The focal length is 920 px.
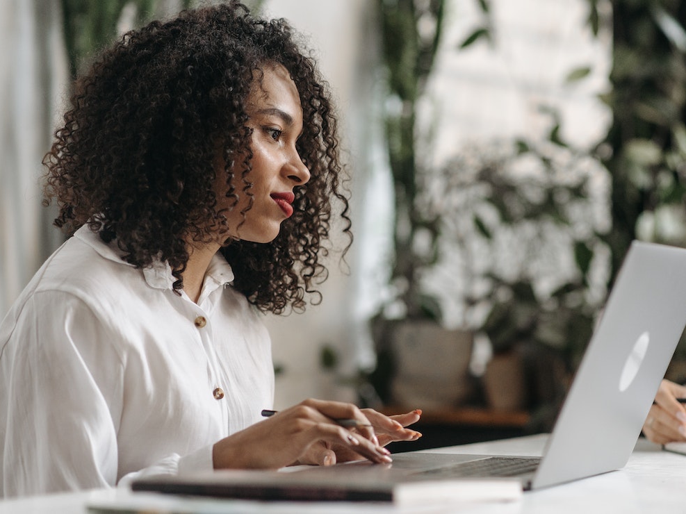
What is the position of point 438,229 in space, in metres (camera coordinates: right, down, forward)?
(0.36, -0.10, 3.43)

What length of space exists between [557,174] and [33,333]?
244cm

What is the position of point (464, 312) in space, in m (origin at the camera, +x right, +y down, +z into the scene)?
(0.46, 0.21, 3.46)

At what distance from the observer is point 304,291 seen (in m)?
2.02

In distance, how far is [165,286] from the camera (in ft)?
4.47

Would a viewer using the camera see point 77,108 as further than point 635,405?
Yes

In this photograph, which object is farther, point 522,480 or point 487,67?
point 487,67

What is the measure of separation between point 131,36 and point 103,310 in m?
0.53

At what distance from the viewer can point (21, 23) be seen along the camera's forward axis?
230 centimetres

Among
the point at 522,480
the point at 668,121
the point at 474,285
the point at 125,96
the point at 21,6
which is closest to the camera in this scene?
the point at 522,480

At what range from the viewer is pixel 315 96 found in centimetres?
171

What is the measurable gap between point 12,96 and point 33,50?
141 mm

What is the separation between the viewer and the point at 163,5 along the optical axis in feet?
8.42

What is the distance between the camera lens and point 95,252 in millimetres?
1336

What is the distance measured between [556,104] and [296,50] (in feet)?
8.63

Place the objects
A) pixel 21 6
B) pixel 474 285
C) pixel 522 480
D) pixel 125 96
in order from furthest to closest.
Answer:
pixel 474 285, pixel 21 6, pixel 125 96, pixel 522 480

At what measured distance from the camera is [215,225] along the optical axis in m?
1.46

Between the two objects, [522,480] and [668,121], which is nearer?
[522,480]

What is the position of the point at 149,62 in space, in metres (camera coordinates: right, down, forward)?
(-0.31, -0.31, 1.48)

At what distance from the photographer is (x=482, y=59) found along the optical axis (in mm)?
4004

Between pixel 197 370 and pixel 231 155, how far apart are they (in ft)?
1.11

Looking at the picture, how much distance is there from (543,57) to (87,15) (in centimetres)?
230

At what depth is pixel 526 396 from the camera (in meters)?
3.33
